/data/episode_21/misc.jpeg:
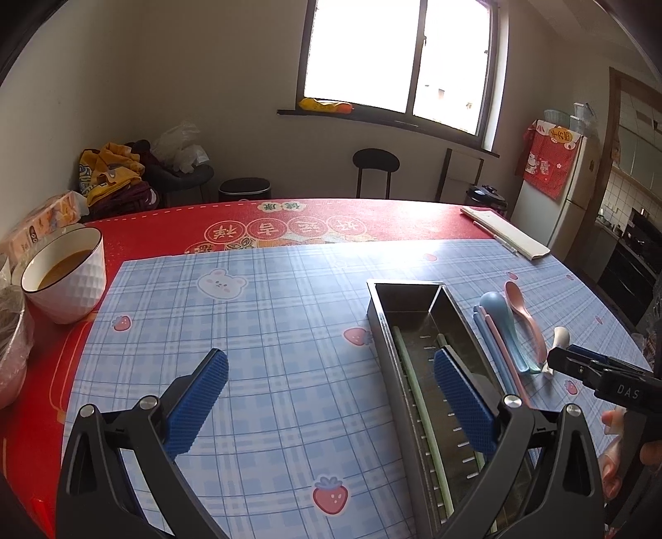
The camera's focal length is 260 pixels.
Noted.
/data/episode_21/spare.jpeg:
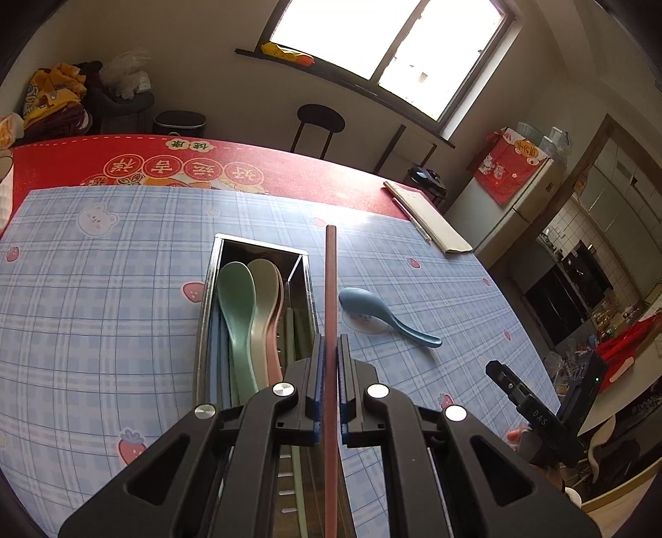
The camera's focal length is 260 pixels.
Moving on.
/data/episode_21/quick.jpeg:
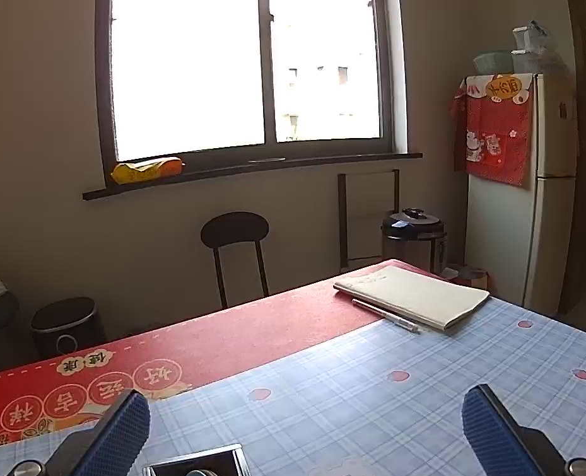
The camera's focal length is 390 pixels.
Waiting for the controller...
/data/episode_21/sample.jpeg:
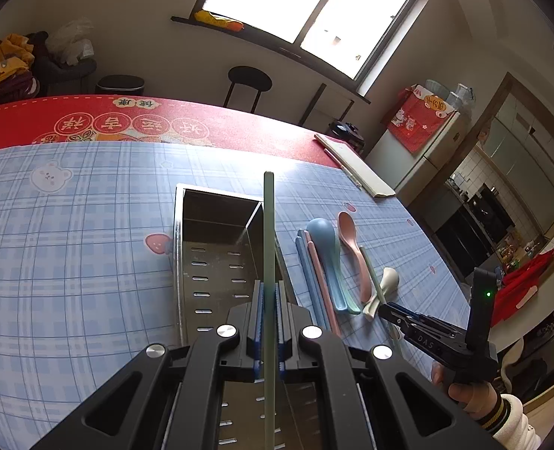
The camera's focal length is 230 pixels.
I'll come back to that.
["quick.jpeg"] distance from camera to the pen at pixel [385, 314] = 632 mm
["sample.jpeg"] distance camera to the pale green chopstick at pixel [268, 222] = 137 mm
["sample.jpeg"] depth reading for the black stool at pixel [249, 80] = 1042 mm
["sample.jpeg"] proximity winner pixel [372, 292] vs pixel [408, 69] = pixel [372, 292]
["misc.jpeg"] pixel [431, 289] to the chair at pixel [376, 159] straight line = 1097 mm
